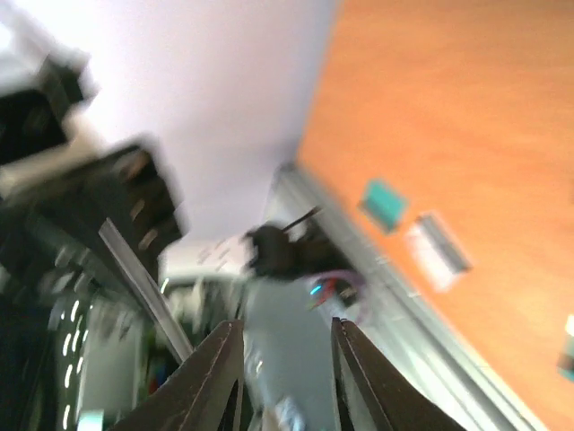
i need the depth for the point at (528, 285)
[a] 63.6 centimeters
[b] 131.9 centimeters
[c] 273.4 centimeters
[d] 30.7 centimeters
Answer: d
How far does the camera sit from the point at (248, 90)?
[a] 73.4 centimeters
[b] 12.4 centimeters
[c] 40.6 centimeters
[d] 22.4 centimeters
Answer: a
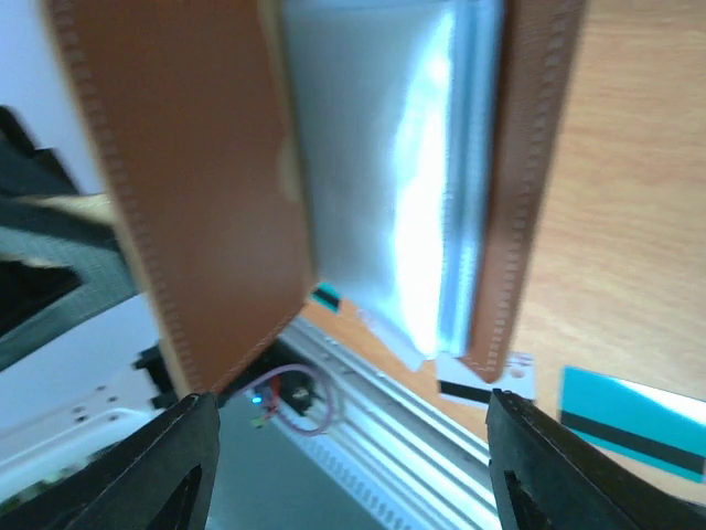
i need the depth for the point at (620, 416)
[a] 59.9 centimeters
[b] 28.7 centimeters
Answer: b
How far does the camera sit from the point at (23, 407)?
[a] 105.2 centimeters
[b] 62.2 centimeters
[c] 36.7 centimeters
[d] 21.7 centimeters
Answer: b
